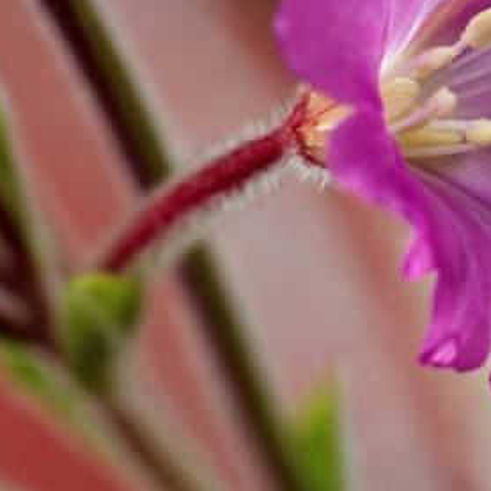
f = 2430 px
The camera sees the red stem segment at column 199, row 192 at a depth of 10.7 cm.
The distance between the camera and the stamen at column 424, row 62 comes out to 10.4 cm.
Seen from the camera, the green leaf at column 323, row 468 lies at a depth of 13.4 cm.
